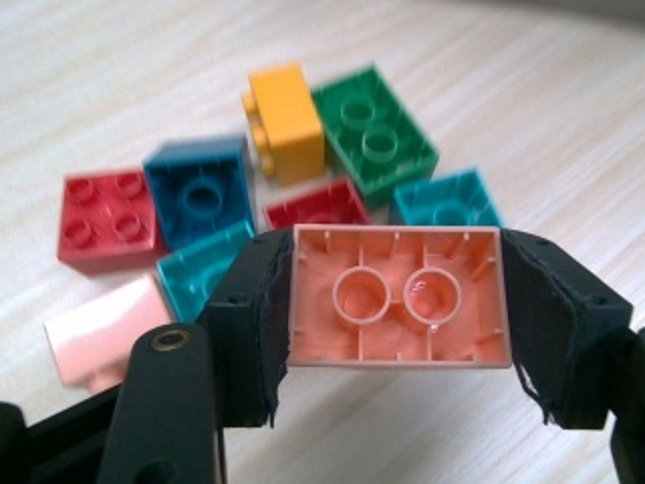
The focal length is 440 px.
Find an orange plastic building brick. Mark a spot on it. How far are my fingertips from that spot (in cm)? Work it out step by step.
Where the fingertips would meet: pixel (395, 271), depth: about 11.4 cm
Orange plastic building brick: pixel (285, 126), depth: about 14.9 cm
Ahead = object depth - fingertip depth = 14.9 - 11.4 = 3.5 cm
Right of the fingertips: about -3.5 cm
Down from the fingertips: about -4.7 cm
Distance = sqrt(ahead^2 + right^2 + down^2) = sqrt(3.5^2 + (-3.5)^2 + (-4.7)^2) = 6.8 cm
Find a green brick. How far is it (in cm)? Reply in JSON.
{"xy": [381, 148], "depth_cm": 16.4}
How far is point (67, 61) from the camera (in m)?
0.196
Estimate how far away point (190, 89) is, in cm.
19.2
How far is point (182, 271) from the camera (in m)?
0.141
